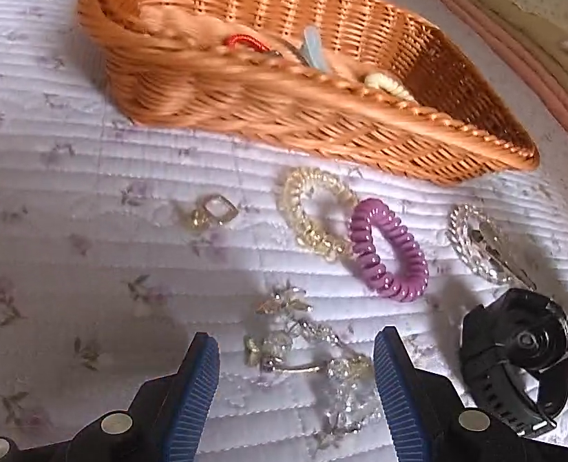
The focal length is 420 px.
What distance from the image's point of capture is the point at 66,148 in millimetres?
164

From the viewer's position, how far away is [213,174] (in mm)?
191

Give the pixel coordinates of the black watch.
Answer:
[519, 360]

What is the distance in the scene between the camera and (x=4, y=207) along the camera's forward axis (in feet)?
0.439

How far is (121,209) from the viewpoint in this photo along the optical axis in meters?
0.158

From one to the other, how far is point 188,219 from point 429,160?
0.509 feet

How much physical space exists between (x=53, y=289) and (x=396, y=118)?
0.515ft

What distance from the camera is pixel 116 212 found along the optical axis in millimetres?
156

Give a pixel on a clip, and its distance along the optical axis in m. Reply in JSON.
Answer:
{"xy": [485, 243], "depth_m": 0.259}

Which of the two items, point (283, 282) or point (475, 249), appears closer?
point (283, 282)

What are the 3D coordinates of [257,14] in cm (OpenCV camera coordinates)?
(-2.1, -16.5, 29.4)

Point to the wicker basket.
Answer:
(354, 118)

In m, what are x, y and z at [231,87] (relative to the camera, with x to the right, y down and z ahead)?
(-0.021, -0.057, 0.161)

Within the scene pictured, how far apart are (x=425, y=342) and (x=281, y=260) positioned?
0.077m

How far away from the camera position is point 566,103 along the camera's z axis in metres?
0.709

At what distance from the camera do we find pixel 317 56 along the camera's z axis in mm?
256

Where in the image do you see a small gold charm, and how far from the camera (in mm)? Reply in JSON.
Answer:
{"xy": [213, 213], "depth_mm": 175}

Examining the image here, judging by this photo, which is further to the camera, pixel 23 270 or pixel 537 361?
pixel 537 361

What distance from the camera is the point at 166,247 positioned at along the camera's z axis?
0.156 metres

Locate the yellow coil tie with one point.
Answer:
[312,212]

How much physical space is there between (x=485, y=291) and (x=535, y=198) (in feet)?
0.655

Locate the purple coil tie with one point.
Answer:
(388, 249)

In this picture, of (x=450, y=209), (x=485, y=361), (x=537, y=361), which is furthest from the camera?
(x=450, y=209)
